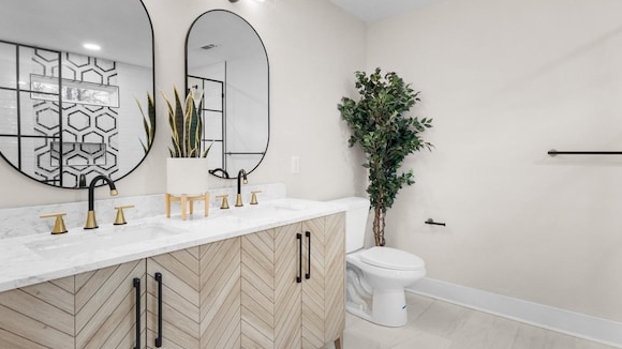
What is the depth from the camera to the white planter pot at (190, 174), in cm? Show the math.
Edge pixels: (166, 176), (208, 176)
True span across the view ~ 19.0 cm
Apparent span = 208 - 166 = 42 px
Focal length ~ 340 px
Depth = focal length * true span / apparent span = 340 * 19.0 / 42 = 153.8 cm
